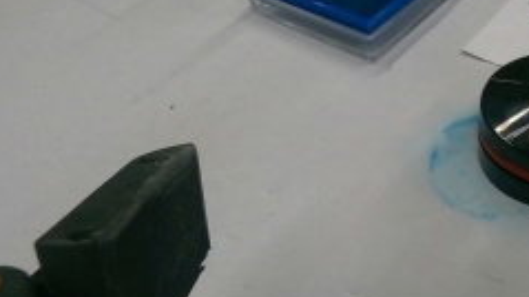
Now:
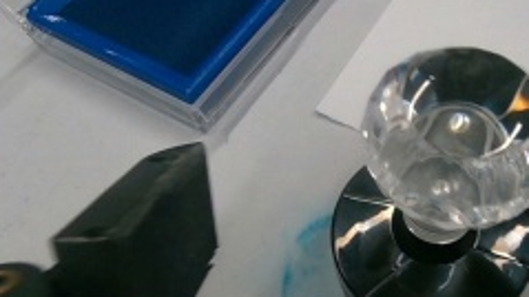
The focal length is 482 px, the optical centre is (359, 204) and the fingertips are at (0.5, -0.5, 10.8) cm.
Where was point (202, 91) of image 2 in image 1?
[378, 26]
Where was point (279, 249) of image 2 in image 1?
[428, 137]
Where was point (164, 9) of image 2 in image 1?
out of view
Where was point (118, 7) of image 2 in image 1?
out of view
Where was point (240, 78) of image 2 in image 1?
[403, 27]
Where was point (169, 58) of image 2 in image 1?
[353, 7]
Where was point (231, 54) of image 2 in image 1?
[401, 3]
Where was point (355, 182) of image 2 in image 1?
[502, 73]
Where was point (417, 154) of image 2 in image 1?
out of view
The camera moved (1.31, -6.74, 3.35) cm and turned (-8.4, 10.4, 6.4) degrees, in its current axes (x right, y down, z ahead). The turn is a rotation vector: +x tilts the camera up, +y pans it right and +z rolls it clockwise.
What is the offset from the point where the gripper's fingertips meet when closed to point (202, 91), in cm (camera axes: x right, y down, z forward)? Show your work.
Same point in image 1: (378, 26)
Lens distortion: small
With the camera's turn undone = (378, 26) rotated by (8.4, -10.4, -6.4) degrees = (262, -59)
Parallax in y = -59 - 91 = -150 px
Pixels from centre = -59 - 204 = -263 px
Depth = (focal length * move down - pixels from centre * move ahead) / parallax = (482 * (-6.74) - (-263) * 3.35) / (-150) = (-3248.68 - (-881.05)) / (-150) = -2367.63 / (-150) = 15.8 cm
Right of the camera = (x - centre x) * depth / focal length = (202 - 359) * 15.8 / 482 = -5.1 cm
Down from the camera = (y - centre y) * depth / focal length = (91 - 204) * 15.8 / 482 = -3.7 cm
Offset = (right, down, depth) - fingertips = (-5.1, -3.7, 15.8) - (0.5, -0.5, 10.8) = (-5.6, -3.2, 5.0) cm
Between the fingers? no
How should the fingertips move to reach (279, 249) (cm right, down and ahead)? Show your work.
Same point in image 1: (428, 137)
Lens distortion: small
With the camera's turn undone = (428, 137) rotated by (8.4, -10.4, -6.4) degrees = (329, 61)
Parallax in y = 61 - 249 = -188 px
Pixels from centre = 61 - 204 = -143 px
Depth = (focal length * move down - pixels from centre * move ahead) / parallax = (482 * (-6.74) - (-143) * 3.35) / (-188) = (-3248.68 - (-479.05)) / (-188) = -2769.63 / (-188) = 14.7 cm
Right of the camera = (x - centre x) * depth / focal length = (279 - 359) * 14.7 / 482 = -2.4 cm
Down from the camera = (y - centre y) * depth / focal length = (249 - 204) * 14.7 / 482 = 1.4 cm
Offset = (right, down, depth) - fingertips = (-2.4, 1.4, 14.7) - (0.5, -0.5, 10.8) = (-2.9, 1.9, 3.9) cm
Between the fingers? no
